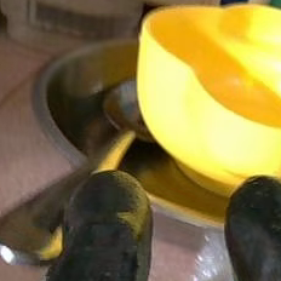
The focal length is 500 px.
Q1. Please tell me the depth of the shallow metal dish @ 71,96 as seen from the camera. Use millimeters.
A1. Along the camera's viewing axis, the shallow metal dish @ 71,96 is 226 millimeters out.

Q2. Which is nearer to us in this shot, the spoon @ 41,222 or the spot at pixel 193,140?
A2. Measured from the camera, the closer of the spoon @ 41,222 and the spot at pixel 193,140 is the spoon @ 41,222.

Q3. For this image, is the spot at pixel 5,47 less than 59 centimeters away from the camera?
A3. Yes.

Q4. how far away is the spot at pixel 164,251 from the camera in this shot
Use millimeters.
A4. From the lens, the spot at pixel 164,251 is about 165 millimeters away.

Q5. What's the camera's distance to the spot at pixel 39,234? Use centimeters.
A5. Looking through the camera, the spot at pixel 39,234 is about 12.4 centimeters away.

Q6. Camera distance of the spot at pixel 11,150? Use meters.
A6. From the viewpoint of this photo, the spot at pixel 11,150 is 0.216 meters away.

